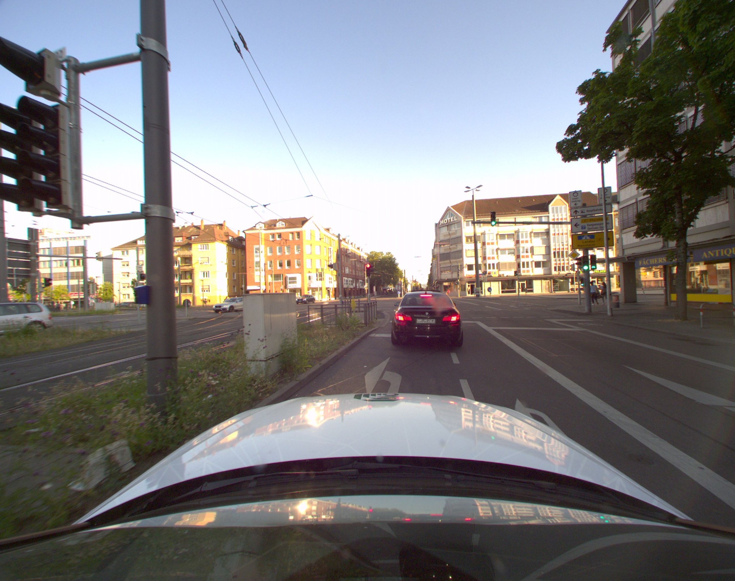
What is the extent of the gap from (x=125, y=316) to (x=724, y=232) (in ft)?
149

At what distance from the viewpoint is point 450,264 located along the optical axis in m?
60.7

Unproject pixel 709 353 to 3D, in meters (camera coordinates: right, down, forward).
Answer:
(7.62, 1.44, 6.23)

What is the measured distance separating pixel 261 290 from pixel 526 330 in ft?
163

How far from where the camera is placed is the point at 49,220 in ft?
10.2

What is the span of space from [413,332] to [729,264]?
658 inches

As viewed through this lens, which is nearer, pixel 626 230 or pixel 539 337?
pixel 539 337

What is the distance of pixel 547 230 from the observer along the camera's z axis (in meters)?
55.9

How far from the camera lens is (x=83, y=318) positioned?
1121 inches

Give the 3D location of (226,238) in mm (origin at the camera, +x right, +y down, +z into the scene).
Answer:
(-37194, -12646, 70114)

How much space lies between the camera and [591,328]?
1017 cm

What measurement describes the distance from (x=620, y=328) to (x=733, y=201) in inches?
356

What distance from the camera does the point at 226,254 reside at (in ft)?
224

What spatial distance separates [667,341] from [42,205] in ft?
42.6

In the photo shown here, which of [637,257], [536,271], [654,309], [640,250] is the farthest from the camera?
[536,271]

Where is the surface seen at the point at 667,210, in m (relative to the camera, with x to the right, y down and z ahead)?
(12.99, -3.39, 12.13)

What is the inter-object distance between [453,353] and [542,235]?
200 feet

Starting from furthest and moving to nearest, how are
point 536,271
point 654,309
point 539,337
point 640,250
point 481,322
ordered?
point 536,271 → point 640,250 → point 654,309 → point 481,322 → point 539,337

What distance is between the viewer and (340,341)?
8034mm

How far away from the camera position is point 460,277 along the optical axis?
58570 millimetres

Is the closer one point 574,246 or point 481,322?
point 481,322

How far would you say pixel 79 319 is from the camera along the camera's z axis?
28.3 m

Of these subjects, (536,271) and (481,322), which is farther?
(536,271)
